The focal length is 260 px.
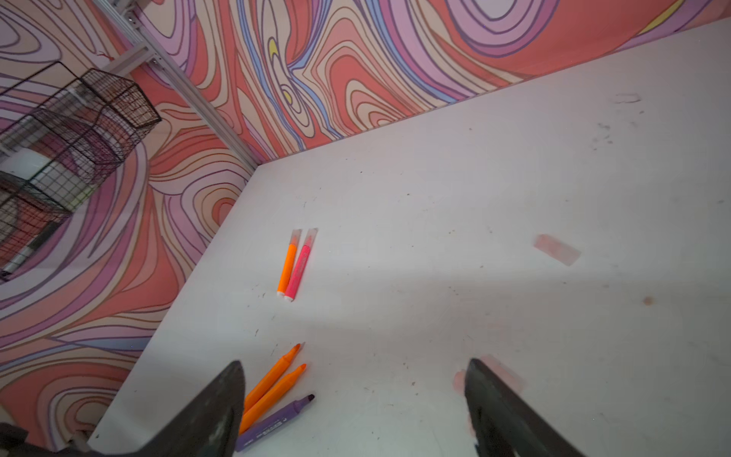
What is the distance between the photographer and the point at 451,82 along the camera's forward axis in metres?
0.53

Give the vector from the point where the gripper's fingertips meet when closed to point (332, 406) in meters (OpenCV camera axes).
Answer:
(-0.025, 0.146, 0.207)

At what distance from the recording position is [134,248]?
60.9 centimetres

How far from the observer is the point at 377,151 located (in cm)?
57.3

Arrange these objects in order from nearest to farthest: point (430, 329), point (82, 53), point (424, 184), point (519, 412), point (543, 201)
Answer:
point (519, 412) → point (430, 329) → point (543, 201) → point (424, 184) → point (82, 53)

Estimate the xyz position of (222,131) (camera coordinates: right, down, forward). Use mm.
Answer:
(-406, -280, 798)

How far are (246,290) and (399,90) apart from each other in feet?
1.71

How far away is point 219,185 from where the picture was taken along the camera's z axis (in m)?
0.79

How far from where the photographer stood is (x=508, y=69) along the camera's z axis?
0.49 metres

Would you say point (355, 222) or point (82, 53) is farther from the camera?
point (82, 53)

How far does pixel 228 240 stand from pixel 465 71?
653mm

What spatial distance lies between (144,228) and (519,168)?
801mm

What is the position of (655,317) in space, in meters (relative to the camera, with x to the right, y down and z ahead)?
(0.258, 0.071, 0.217)

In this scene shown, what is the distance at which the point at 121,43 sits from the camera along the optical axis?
2.005 ft

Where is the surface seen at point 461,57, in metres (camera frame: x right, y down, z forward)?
(0.211, -0.308, 0.495)

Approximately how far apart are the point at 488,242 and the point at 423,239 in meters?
0.09

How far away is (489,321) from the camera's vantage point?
27.5cm

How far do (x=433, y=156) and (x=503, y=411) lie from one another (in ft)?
1.48

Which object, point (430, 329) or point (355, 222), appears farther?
point (355, 222)

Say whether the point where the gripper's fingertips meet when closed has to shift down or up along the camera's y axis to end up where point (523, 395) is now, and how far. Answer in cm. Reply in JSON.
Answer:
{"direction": "down", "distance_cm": 8.9}

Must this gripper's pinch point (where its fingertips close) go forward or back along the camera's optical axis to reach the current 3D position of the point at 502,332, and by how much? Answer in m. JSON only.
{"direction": "forward", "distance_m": 0.169}

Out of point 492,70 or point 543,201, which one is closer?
point 543,201

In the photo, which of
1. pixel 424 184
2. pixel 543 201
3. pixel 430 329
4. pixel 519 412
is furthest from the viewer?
pixel 424 184

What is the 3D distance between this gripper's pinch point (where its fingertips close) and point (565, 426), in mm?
227

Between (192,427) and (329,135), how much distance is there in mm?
721

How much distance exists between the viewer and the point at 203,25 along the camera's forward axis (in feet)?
1.95

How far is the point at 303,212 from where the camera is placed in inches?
22.49
